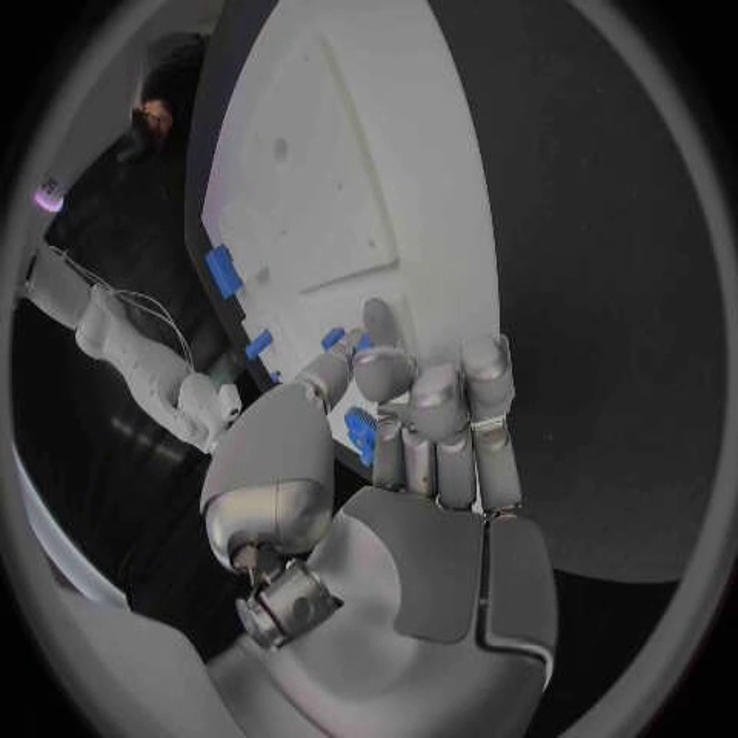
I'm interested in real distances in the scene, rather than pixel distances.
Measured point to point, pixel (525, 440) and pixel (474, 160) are 14.2 cm apart.
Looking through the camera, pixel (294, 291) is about 18.8 cm away.
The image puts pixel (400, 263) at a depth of 11.5 cm.
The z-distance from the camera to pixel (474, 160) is 6.4 cm.
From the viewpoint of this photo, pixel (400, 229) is 10.3 cm away.
